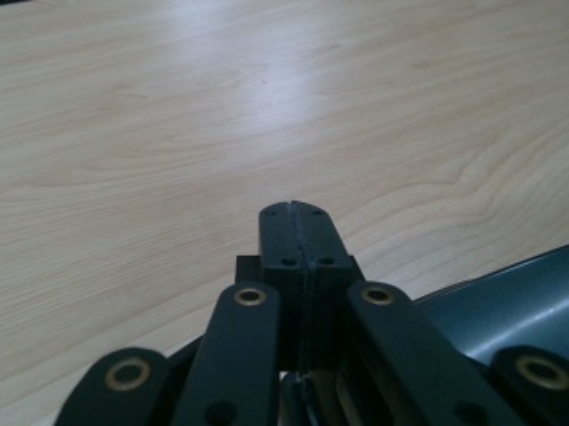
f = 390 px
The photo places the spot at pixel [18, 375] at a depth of 0.145 m.
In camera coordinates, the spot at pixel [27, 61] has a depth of 0.273 m.
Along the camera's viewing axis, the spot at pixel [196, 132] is 0.243 m out.
